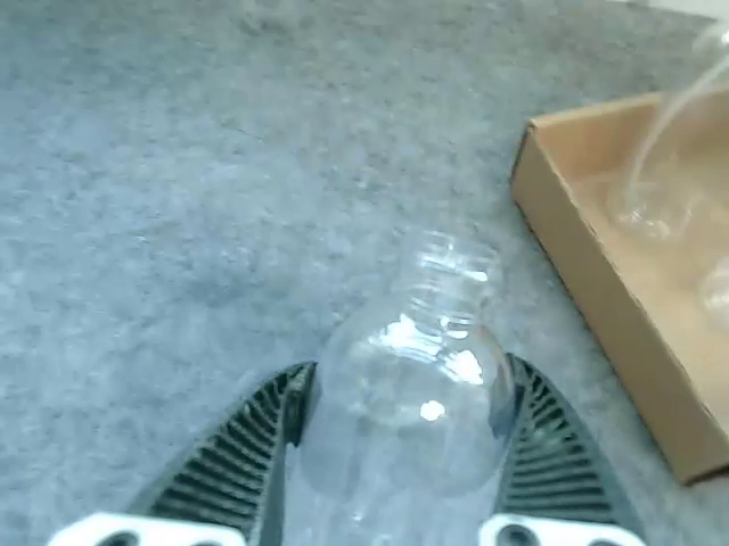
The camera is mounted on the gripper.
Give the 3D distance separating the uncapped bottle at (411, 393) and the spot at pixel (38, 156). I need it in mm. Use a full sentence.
The uncapped bottle at (411, 393) and the spot at pixel (38, 156) sit about 266 mm from each other.
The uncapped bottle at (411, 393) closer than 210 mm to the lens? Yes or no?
Yes.
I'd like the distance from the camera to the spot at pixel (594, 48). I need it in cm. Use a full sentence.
The spot at pixel (594, 48) is at a depth of 33.3 cm.
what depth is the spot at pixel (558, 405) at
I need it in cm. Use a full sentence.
The z-distance from the camera to the spot at pixel (558, 405) is 10.8 cm.
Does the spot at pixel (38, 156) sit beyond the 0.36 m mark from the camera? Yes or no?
No.
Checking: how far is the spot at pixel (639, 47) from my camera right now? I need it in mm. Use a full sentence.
The spot at pixel (639, 47) has a depth from the camera of 333 mm.
